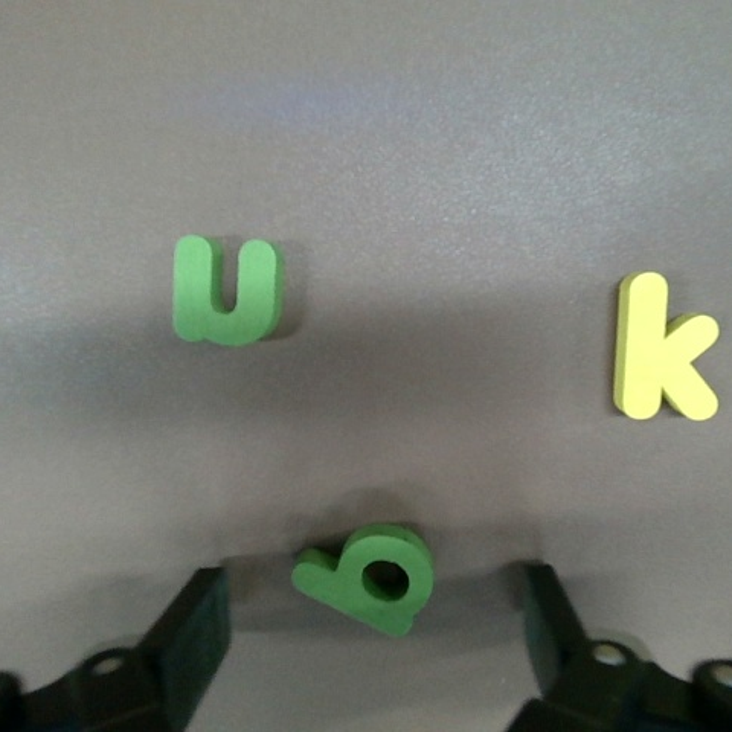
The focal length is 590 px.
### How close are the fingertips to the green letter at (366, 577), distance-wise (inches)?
0.8 inches

